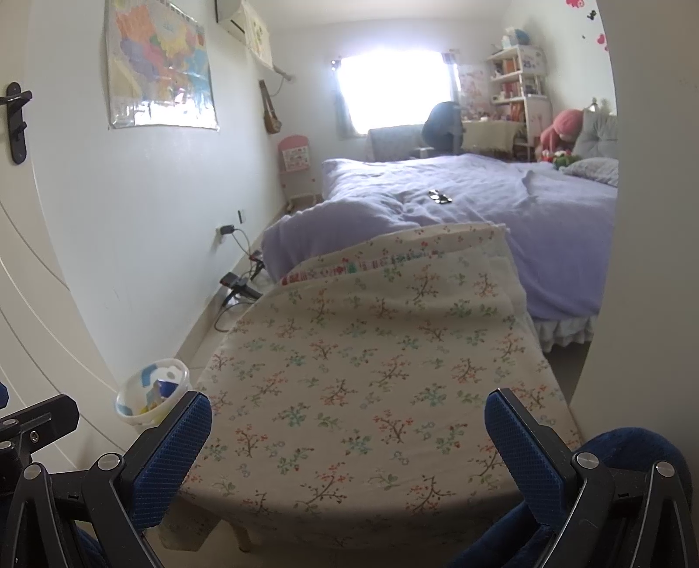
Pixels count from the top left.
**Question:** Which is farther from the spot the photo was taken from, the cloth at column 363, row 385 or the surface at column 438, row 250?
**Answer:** The surface at column 438, row 250.

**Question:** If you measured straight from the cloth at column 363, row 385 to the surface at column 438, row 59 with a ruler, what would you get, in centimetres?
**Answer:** About 362.5 cm.

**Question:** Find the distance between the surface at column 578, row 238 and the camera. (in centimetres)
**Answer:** About 53.0 cm.

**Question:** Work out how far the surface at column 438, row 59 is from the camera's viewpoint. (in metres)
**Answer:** About 2.447 m.

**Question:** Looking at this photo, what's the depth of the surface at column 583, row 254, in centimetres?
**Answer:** About 53.0 cm.

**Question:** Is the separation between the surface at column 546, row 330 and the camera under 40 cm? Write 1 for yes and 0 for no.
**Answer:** 0

